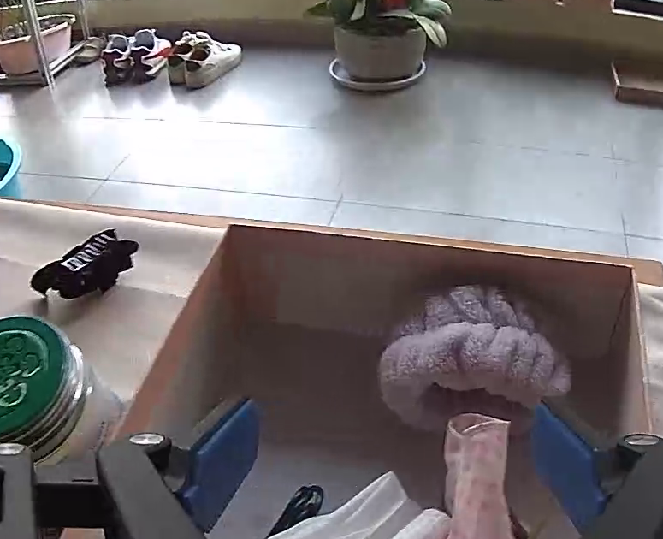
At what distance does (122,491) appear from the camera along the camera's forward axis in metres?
0.08

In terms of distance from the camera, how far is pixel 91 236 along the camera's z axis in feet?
1.39

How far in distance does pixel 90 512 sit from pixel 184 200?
1.38 metres

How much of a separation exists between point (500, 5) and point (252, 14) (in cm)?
81.6

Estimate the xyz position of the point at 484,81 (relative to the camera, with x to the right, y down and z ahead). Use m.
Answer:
(0.434, -0.540, 1.739)

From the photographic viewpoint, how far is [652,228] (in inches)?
47.53

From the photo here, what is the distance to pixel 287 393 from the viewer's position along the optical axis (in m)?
0.32

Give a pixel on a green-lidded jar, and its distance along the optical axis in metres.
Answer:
[13, 386], 0.226 metres

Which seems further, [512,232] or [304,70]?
[304,70]

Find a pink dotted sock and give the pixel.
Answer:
(481, 501)

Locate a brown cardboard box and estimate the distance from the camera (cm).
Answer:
[629,330], 25.7 cm

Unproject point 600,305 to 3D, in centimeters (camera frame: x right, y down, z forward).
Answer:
(12.5, 1.7, 28.0)

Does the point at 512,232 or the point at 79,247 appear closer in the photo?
the point at 79,247

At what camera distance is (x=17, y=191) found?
130.9 centimetres

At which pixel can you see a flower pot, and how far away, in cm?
[381, 48], 166.6 cm

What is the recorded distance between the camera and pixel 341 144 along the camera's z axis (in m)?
1.54

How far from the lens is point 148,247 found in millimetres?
408

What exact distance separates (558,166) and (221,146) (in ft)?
2.71

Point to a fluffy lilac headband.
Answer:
(470, 356)

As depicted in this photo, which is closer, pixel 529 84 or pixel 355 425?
pixel 355 425

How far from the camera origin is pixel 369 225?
1286mm

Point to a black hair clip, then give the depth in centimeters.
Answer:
(85, 266), 36.8 centimeters

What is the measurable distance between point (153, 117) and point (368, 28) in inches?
25.79
